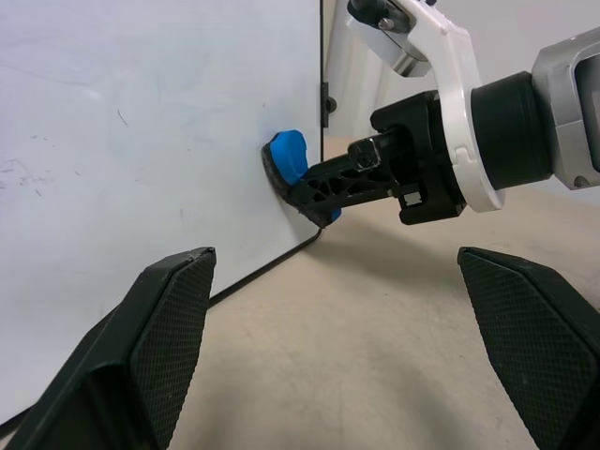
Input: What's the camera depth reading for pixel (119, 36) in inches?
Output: 5.3 in.
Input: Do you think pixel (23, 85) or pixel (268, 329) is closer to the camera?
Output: Pixel (23, 85) is nearer the lens.
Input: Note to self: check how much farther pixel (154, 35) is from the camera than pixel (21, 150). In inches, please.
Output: Depth difference is 1.1 in.
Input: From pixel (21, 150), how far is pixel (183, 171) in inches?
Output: Around 2.5 in.
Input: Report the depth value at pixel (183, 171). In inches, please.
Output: Roughly 6.6 in.
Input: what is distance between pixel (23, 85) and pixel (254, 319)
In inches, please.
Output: My estimate is 5.4 in.
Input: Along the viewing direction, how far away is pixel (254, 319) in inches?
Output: Its depth is about 7.7 in.
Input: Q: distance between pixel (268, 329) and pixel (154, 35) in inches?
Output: Best guess: 5.6 in.
